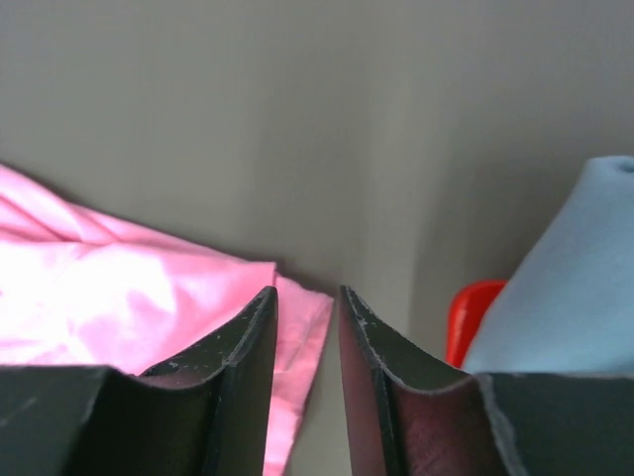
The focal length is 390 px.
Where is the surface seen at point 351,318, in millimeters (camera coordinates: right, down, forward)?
(10, 22, 111)

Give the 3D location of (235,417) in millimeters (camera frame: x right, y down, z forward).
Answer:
(-14, 31, 68)

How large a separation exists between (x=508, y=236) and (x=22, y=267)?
1.191 feet

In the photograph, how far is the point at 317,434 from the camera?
27.7 cm

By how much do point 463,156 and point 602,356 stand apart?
0.16 meters

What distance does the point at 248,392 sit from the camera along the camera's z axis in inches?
3.16

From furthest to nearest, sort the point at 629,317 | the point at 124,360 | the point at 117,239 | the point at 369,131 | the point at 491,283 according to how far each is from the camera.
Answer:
the point at 117,239, the point at 369,131, the point at 124,360, the point at 491,283, the point at 629,317

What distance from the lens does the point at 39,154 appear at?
323 millimetres

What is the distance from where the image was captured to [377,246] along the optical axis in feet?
0.89

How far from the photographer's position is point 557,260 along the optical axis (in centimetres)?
14.0

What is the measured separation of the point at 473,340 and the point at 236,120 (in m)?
0.22

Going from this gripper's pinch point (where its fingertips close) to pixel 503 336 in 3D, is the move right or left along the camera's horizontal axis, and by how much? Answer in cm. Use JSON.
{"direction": "right", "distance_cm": 8.0}

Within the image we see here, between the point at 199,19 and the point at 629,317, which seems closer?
the point at 629,317

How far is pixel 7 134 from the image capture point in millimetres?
330

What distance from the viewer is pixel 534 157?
0.25m

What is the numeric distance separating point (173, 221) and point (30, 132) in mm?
155

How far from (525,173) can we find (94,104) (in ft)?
1.08

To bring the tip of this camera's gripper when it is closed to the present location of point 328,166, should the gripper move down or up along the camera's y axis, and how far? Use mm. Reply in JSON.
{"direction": "up", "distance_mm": 74}

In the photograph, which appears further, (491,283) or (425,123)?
(425,123)

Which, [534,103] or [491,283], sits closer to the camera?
[491,283]

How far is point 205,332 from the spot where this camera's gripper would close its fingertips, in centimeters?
13.1

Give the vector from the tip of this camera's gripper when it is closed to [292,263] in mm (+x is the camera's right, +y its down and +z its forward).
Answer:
(-14, -4, 132)

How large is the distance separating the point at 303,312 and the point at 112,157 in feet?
0.66

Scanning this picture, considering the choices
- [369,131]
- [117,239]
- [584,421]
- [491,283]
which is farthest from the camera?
[117,239]

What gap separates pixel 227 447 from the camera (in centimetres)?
6.3

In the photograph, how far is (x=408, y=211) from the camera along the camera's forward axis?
26.6cm

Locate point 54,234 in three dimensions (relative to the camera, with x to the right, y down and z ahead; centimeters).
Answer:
(-21.3, -0.6, 31.3)
